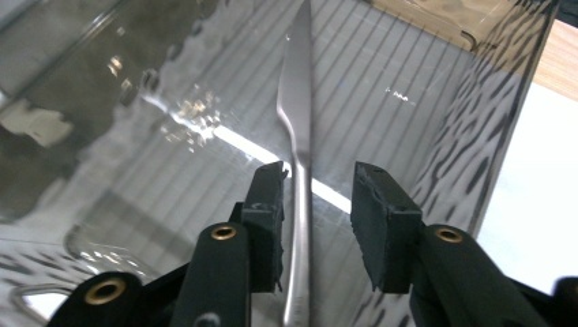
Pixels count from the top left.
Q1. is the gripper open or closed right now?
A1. The gripper is open.

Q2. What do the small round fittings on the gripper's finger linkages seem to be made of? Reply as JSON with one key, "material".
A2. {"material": "brass-coloured metal"}

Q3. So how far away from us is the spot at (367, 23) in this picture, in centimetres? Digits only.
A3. 21.0

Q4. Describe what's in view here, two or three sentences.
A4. A silver table knife lies in a shiny grey tray or bin with a striped base and rippled, reflective sides. Two black gripper fingers reach in from the bottom of the frame, one on either side of the knife's handle. A white surface and a bit of light wood colour show past the right edge.

